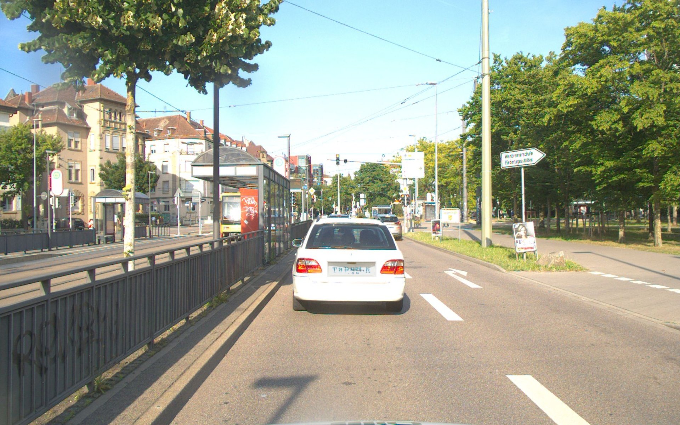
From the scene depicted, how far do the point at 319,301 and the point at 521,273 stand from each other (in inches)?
361

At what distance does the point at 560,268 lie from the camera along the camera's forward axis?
1556cm

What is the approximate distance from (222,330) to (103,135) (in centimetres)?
7278

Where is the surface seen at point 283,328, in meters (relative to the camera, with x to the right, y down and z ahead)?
(-0.86, 1.56, 7.89)

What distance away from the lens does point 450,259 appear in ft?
69.5

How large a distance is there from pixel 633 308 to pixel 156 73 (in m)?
8.33

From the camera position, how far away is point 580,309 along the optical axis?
9.73 m

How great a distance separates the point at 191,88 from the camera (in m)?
7.24

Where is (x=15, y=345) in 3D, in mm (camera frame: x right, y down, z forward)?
(-1933, 759, 3346)

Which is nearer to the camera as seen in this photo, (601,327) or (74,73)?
(74,73)

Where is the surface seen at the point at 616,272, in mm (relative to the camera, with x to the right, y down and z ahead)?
(6824, 1533, 14408)

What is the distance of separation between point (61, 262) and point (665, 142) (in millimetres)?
22806

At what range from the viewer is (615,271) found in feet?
48.6

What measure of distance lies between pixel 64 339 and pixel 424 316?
19.3 ft

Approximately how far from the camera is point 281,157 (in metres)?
24.6

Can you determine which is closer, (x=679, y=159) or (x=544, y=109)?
(x=679, y=159)

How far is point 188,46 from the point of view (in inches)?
248

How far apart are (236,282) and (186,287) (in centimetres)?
344

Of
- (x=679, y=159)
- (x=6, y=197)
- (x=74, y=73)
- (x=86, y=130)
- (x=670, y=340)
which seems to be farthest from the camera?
(x=86, y=130)

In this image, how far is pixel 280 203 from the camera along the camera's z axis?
18.7 meters

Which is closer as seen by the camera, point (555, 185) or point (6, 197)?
point (555, 185)

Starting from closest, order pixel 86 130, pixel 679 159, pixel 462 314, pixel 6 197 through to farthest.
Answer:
1. pixel 462 314
2. pixel 679 159
3. pixel 6 197
4. pixel 86 130

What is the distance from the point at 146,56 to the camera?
6.38 meters
